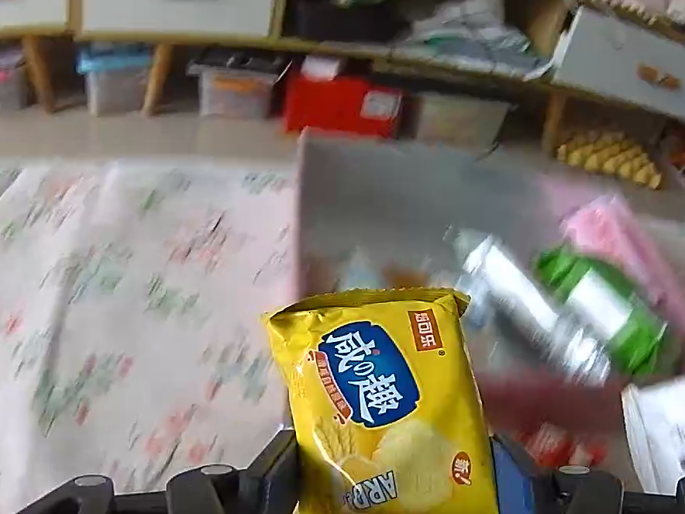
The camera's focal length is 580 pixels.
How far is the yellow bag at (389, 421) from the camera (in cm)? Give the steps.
Actual size: about 4.8 cm
Edge pixels: (296, 432), (482, 412)
Size in pixels = sqrt((482 - 296)^2 + (432 - 412)^2) = 187 px
Depth = focal length * actual size / size in pixels = 580 * 4.8 / 187 = 14.9 cm
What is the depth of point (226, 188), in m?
0.378
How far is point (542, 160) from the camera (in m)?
1.231
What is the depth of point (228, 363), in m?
0.279
